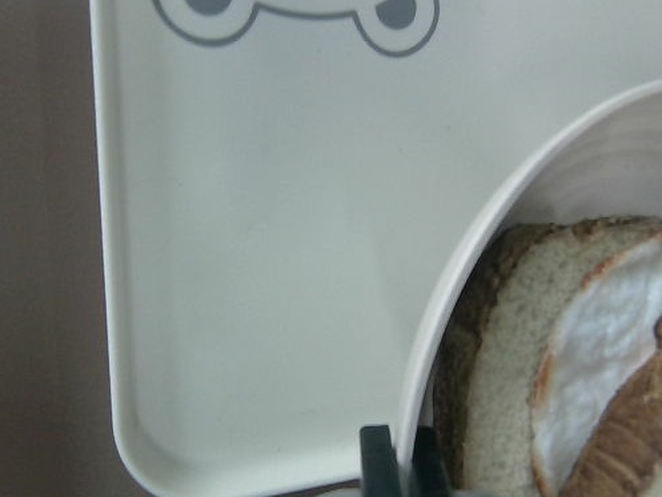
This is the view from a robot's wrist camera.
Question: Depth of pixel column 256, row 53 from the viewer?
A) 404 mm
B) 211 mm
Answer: B) 211 mm

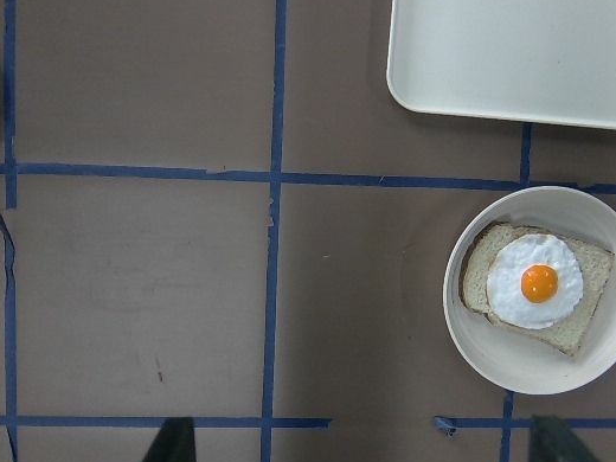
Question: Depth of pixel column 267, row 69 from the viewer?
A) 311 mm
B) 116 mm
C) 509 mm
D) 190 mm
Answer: C) 509 mm

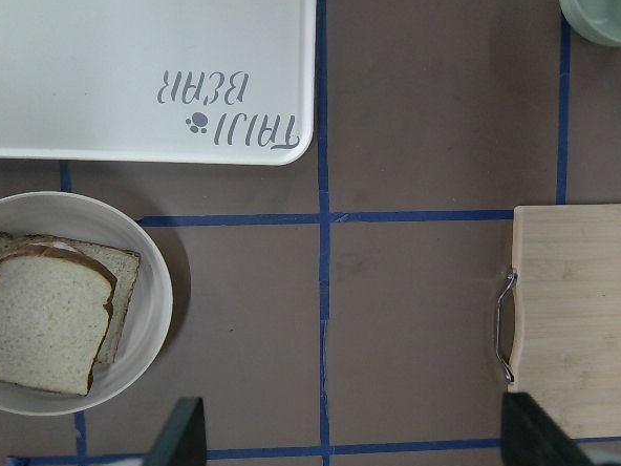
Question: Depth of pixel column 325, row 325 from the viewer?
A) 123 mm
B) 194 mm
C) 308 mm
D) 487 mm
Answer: D) 487 mm

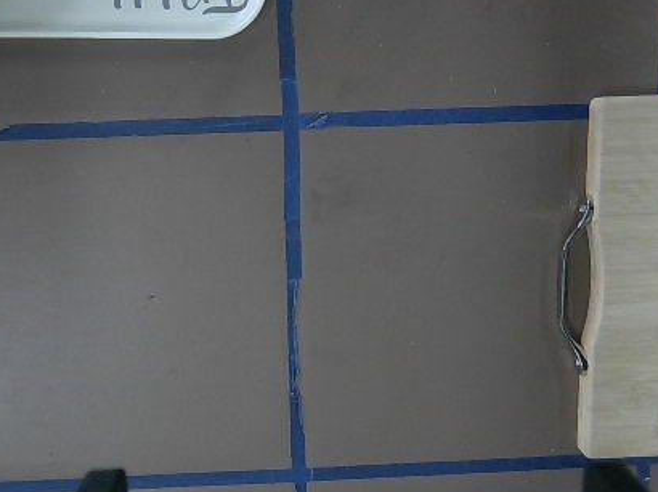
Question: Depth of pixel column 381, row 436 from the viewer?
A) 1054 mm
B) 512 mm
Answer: B) 512 mm

